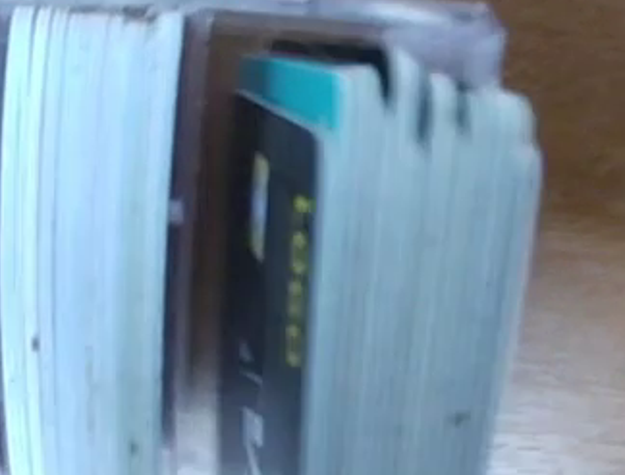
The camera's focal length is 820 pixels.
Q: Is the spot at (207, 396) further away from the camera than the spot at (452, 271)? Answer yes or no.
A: Yes.
